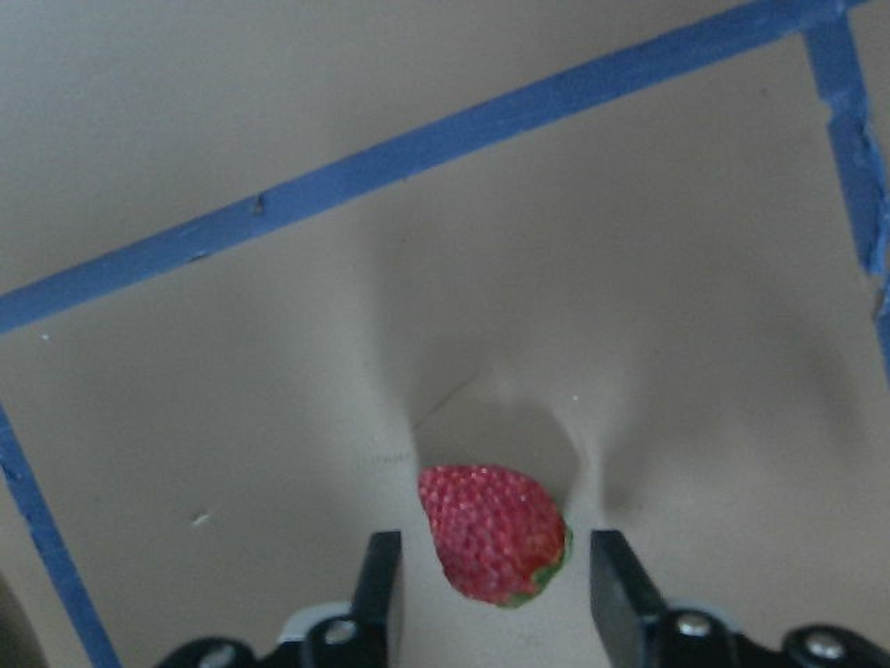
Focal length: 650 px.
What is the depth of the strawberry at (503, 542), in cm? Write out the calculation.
True size ≈ 3.3 cm
Edge pixels: (479, 466), (522, 602)
Size in the image = √((522 − 479)² + (602 − 466)²) = 143 px
Distance from the camera = focal length × true size / size in the image = 650 × 3.3 / 143 = 15.0 cm
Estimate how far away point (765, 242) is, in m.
0.15
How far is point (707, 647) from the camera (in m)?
0.10
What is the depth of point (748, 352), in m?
0.16
